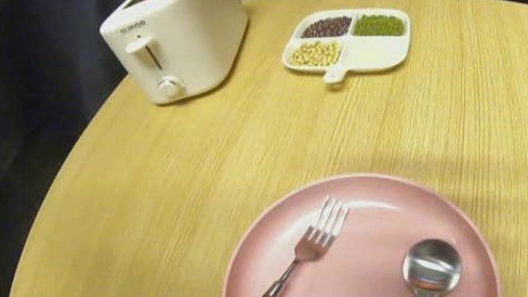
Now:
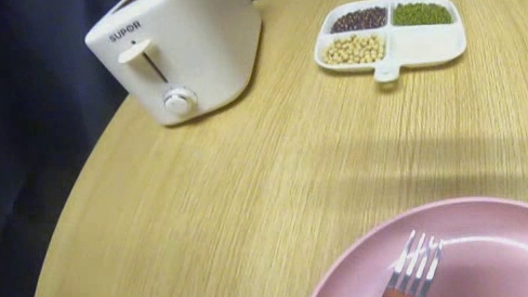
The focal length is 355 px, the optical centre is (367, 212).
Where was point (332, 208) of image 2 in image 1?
[274, 179]
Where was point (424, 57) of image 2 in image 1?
[369, 64]
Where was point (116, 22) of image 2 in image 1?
[126, 18]
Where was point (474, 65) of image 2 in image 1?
[411, 73]
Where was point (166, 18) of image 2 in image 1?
[166, 19]
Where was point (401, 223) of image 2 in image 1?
[315, 190]
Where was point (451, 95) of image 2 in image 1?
[384, 97]
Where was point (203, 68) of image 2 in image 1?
[192, 61]
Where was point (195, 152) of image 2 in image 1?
[177, 127]
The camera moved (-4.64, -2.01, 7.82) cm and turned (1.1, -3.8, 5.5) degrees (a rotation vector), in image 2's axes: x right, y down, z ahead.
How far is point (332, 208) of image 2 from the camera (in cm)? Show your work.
In image 1: (274, 179)
Lens distortion: too large to triangulate
Depth: about 26.5 cm
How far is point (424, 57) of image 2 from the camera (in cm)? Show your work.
In image 1: (369, 64)
Lens distortion: too large to triangulate
Depth: about 31.4 cm
